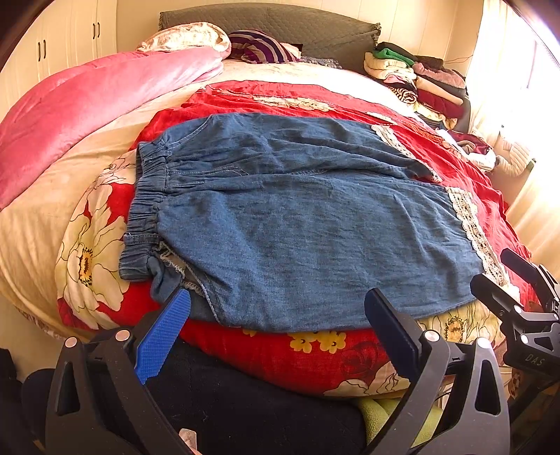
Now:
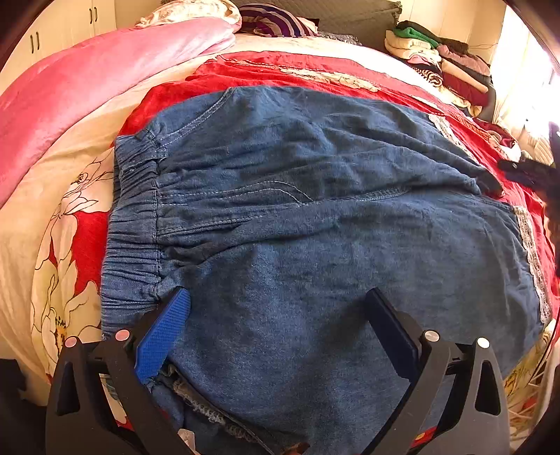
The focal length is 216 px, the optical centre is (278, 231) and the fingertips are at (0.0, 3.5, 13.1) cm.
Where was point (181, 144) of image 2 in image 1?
[180, 148]
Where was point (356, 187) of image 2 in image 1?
[279, 169]
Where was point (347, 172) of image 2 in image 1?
[273, 161]
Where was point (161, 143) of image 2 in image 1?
[168, 147]
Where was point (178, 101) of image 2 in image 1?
[177, 122]
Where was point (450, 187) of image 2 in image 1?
[366, 171]
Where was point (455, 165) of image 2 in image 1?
[378, 157]
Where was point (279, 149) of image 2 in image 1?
[236, 151]
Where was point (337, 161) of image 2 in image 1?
[268, 155]
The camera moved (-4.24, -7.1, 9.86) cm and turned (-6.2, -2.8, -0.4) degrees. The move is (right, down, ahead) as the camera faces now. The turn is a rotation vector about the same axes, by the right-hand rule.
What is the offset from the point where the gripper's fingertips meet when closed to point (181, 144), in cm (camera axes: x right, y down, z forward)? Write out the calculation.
Match in image 1: (180, 148)
Lens distortion: too large to triangulate
Estimated depth ≈ 15.1 cm
Right of the camera ≈ -7.8 cm
Down from the camera ≈ -7.0 cm
Offset = (right, down, depth) − fingertips = (-7.8, -7.0, 15.1) − (0.0, 3.5, 13.1) = (-7.8, -10.5, 2.0) cm
Between the fingers? no
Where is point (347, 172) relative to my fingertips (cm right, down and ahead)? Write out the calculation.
Match in image 1: (273, 161)
Lens distortion: small
Corrected for the turn = (273, 161) rotated by (6.2, 2.8, 0.4) degrees = (284, 134)
Parallax in x = 284 − 347 = -63 px
Pixels from centre = 284 − 278 = 6 px
Depth = (focal length × move right − pixels from centre × move ahead) ÷ parallax = (216 × (-4.24) − 6 × 9.86) ÷ (-63) = (-915.84 − 59.16) ÷ (-63) = -975 ÷ (-63) = 15.5 cm
Right of the camera ≈ 5.3 cm
Down from the camera ≈ -4.5 cm
Offset = (right, down, depth) − fingertips = (5.3, -4.5, 15.5) − (0.0, 3.5, 13.1) = (5.3, -8.0, 2.4) cm
Between the fingers? no
